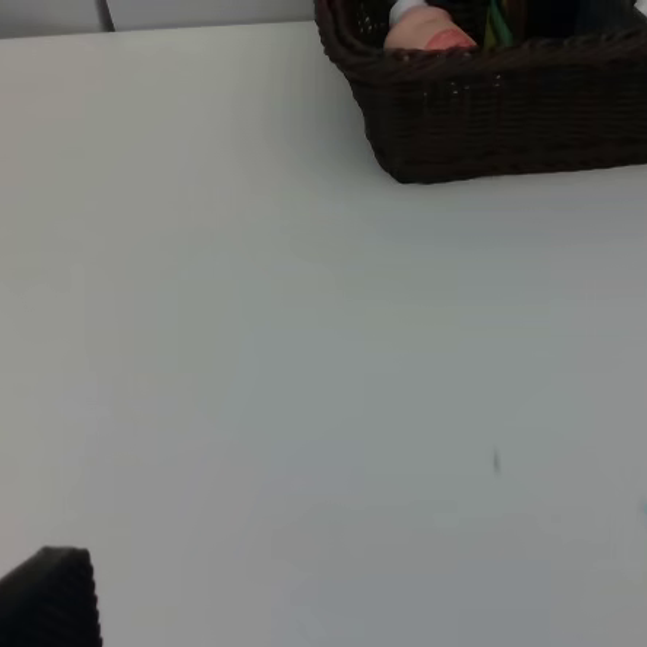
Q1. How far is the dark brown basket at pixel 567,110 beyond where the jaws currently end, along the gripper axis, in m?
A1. 0.378 m

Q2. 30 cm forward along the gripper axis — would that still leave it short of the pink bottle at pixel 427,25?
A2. yes

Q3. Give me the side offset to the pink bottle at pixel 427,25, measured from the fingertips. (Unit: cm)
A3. right by 3.0 cm

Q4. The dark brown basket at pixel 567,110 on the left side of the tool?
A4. no

